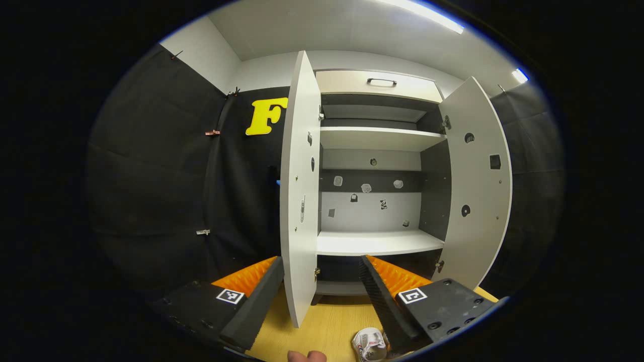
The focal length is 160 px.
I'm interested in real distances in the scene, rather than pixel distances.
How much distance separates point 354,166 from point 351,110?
0.299m

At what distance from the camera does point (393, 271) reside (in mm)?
104

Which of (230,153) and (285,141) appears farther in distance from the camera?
(230,153)

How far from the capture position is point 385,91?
0.462 m

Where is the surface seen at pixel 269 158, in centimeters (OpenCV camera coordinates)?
(-31.2, -16.9, 92.6)

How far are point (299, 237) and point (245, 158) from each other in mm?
813

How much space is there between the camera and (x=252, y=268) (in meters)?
0.114

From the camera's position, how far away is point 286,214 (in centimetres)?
23.0

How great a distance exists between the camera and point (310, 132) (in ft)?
1.185

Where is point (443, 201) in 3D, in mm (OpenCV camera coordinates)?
(460, 80, 481)

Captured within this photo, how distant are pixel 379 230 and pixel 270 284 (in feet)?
2.348

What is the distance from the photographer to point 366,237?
62.4 cm

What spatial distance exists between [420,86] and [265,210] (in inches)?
41.87

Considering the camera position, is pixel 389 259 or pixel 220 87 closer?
pixel 389 259

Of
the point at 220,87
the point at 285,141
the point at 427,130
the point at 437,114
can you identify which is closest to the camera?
the point at 285,141

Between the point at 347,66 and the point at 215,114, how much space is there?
3.486ft

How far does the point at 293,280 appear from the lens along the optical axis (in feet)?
0.767

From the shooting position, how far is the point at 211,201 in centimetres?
81.6

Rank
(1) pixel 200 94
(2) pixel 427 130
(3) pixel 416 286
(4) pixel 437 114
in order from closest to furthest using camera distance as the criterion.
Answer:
(3) pixel 416 286 < (4) pixel 437 114 < (2) pixel 427 130 < (1) pixel 200 94

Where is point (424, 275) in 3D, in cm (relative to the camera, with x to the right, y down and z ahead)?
(44.0, 45.0, 47.4)

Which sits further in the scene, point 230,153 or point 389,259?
point 230,153

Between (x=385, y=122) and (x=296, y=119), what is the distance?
2.115ft

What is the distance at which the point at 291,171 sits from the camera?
24.3cm
